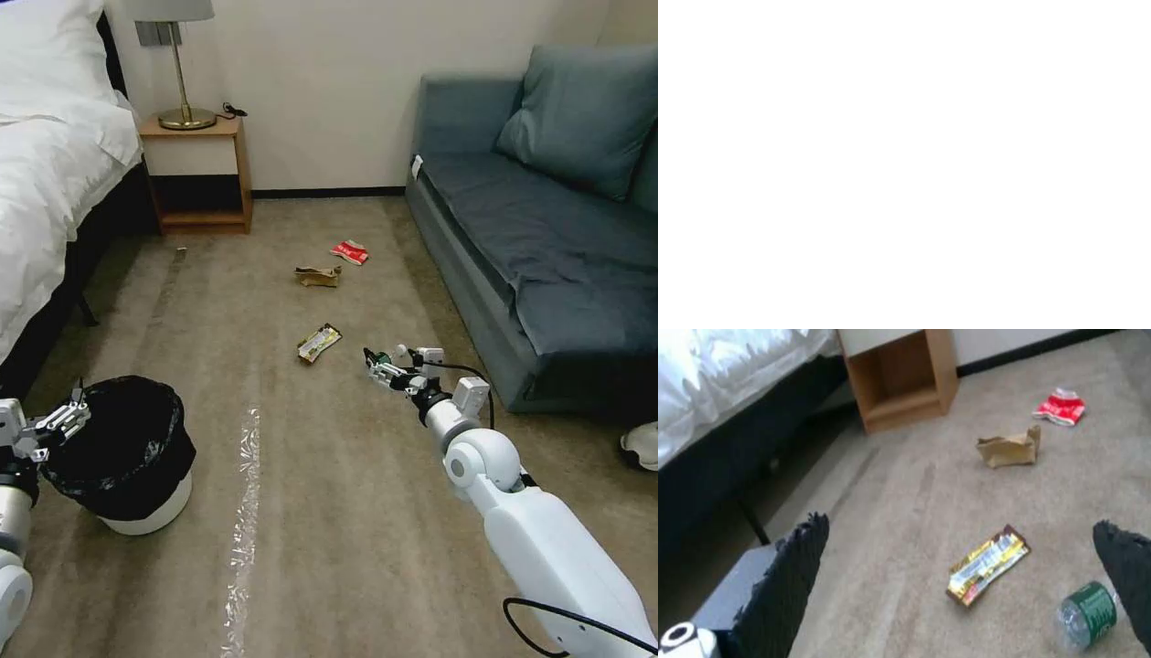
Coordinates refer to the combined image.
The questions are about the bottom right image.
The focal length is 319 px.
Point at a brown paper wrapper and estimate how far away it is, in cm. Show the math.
Pixel: (1008, 447)
Edge pixels: (981, 457), (1039, 443)
Size in the image = √((1039 - 981)² + (457 - 443)²) = 60 px
Actual size ≈ 16.7 cm
Distance = focal length · actual size / size in the image = 319 · 16.7 / 60 = 88.8 cm
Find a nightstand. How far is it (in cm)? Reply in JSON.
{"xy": [899, 357], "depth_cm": 162.6}
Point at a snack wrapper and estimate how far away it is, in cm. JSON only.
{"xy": [988, 565], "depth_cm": 67.1}
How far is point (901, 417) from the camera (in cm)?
145.0
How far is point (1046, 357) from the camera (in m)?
1.482
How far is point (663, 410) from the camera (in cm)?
72.4
